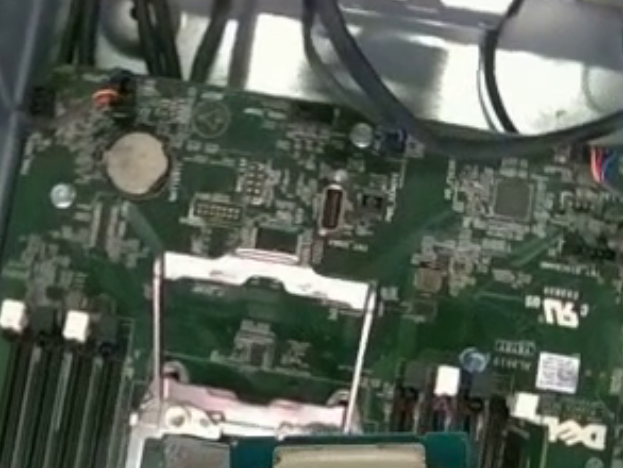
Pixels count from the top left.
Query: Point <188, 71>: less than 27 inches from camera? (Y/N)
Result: Y
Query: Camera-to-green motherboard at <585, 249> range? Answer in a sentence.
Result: The distance from the camera to the green motherboard at <585, 249> is 10.8 inches.
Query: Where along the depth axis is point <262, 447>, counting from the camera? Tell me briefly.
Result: Along the camera's viewing axis, point <262, 447> is 6.3 inches out.
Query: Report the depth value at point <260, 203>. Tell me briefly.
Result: The range from the camera to point <260, 203> is 10.9 inches.
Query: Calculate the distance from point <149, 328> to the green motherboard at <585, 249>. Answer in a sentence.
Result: The distance from point <149, 328> to the green motherboard at <585, 249> is 5.7 inches.
